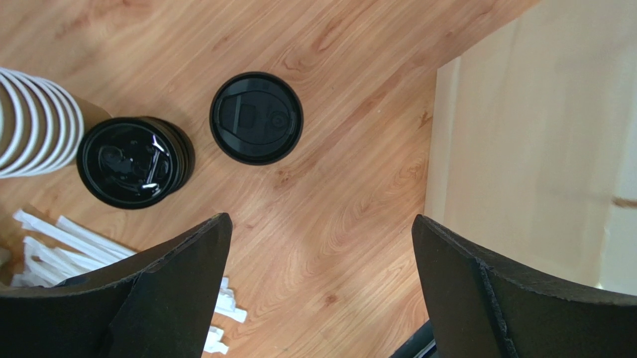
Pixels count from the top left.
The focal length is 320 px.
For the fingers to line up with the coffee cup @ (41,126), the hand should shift 9 in left.
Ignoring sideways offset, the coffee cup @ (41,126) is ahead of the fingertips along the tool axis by 4 in.
